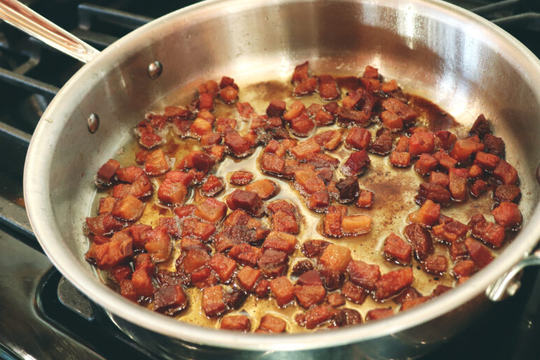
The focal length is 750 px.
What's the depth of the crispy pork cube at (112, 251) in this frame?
16.7in.

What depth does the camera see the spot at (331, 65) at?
21.9in.

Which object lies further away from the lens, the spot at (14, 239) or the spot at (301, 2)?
The spot at (301, 2).

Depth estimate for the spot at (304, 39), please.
21.7in.

